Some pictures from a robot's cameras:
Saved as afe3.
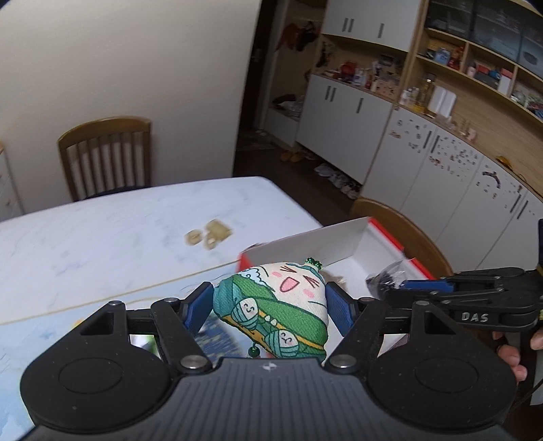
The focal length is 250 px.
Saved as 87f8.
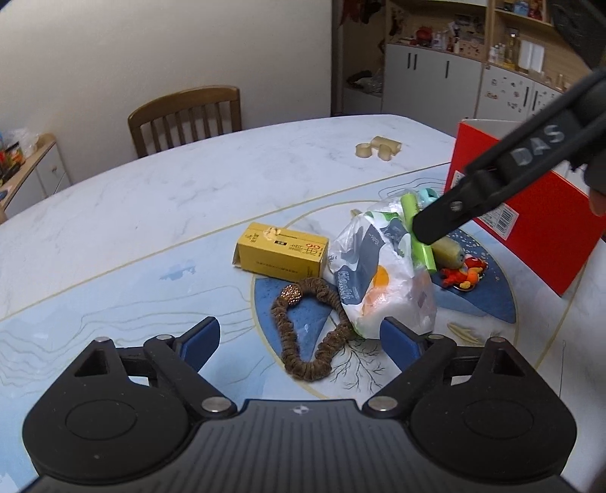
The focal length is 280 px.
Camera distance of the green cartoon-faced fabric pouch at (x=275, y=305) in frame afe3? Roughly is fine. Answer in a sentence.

It's roughly 13 centimetres from the lens.

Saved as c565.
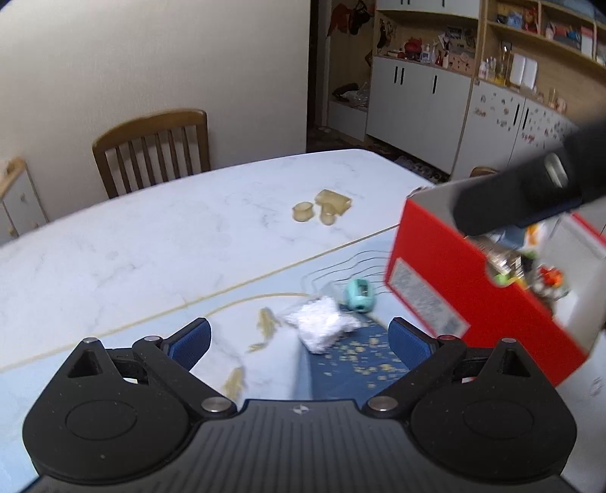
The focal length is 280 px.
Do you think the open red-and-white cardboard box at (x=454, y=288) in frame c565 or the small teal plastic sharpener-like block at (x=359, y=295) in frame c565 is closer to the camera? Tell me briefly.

Looks like the open red-and-white cardboard box.

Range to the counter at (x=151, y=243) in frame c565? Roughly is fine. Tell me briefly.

Roughly 35 centimetres from the viewpoint.

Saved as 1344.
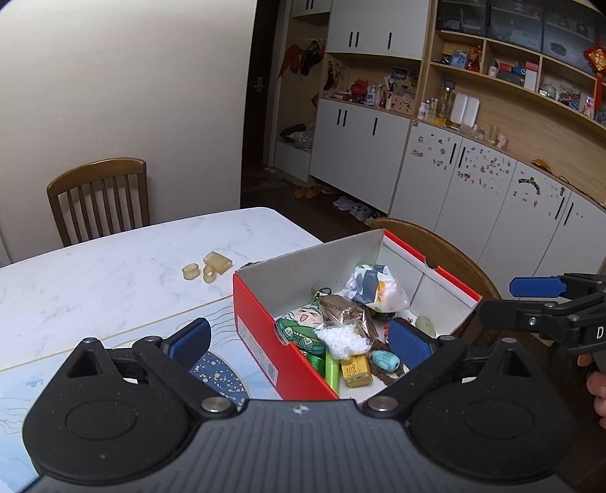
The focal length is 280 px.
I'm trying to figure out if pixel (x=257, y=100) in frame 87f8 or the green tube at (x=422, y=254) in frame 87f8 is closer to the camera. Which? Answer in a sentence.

The green tube at (x=422, y=254) in frame 87f8 is closest.

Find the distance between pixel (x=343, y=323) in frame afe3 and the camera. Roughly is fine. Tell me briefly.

Somewhere near 11 centimetres.

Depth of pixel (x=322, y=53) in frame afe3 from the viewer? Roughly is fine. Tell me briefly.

Approximately 212 centimetres.

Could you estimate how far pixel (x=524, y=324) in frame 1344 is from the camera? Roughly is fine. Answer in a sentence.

I'd say 13 centimetres.

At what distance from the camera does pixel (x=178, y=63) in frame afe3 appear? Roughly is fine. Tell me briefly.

95 centimetres or so.

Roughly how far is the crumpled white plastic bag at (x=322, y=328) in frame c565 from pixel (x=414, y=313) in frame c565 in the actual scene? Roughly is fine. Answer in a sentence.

I'd say 10 centimetres.

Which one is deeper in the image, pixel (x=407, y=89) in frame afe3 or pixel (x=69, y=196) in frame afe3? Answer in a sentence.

I'd go with pixel (x=407, y=89) in frame afe3.

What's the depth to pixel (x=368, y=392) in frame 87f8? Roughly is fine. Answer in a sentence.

That's 16 centimetres.

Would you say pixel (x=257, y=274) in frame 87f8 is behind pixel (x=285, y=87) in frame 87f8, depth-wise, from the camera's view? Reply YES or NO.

NO

